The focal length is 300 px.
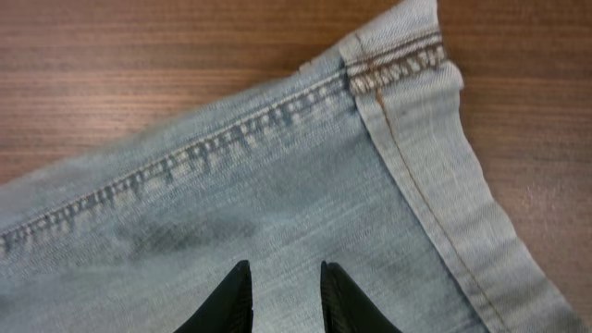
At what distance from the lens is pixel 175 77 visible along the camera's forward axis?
15.3cm

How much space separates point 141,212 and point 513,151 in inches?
7.28

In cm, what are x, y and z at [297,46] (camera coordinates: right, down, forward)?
(0.2, -5.8, 14.7)

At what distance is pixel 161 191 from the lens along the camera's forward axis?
15.1cm

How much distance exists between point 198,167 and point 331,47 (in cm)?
8.8

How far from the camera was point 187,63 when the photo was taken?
152 mm

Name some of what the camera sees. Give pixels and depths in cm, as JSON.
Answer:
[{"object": "hem", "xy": [435, 176], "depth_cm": 14.2}]

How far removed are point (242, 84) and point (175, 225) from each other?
0.260 feet

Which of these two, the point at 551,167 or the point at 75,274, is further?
the point at 75,274

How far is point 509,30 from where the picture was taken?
0.458 feet

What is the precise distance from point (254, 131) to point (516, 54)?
12.9 centimetres

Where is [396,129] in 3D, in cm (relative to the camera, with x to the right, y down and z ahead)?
(4.9, -1.7, 14.1)

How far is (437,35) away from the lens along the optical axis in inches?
5.47

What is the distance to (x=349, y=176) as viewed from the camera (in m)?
0.146

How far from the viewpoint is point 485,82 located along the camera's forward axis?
14.1 centimetres

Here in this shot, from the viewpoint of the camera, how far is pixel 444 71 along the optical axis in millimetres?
138
